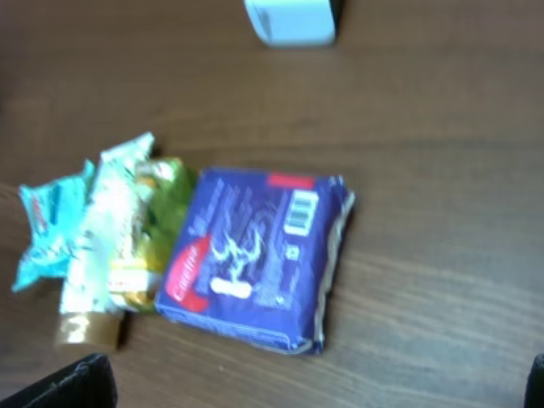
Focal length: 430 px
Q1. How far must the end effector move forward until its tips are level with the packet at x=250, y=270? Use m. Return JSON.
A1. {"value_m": 0.190}

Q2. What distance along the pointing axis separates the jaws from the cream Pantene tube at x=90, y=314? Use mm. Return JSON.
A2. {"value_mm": 213}

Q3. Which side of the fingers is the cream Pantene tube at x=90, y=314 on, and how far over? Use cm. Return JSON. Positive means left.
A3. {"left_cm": 19.0}

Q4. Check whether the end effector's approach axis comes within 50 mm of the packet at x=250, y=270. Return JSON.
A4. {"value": false}

